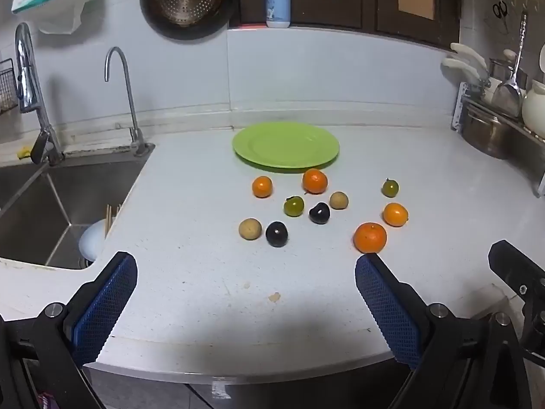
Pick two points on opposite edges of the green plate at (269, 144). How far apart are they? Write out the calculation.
Physical size ≈ 21.6 cm
Edges: (233, 145), (339, 145)
Apparent size = 339 - 233 = 106 px
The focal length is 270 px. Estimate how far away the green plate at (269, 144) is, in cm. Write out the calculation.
Distance = focal length * physical size / apparent size = 270 * 21.6 / 106 = 55.0 cm
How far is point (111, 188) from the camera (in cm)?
60.1
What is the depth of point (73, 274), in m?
0.272
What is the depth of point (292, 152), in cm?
52.6
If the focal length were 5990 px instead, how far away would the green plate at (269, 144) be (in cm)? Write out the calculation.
Distance = focal length * physical size / apparent size = 5990 * 21.6 / 106 = 1220.6 cm
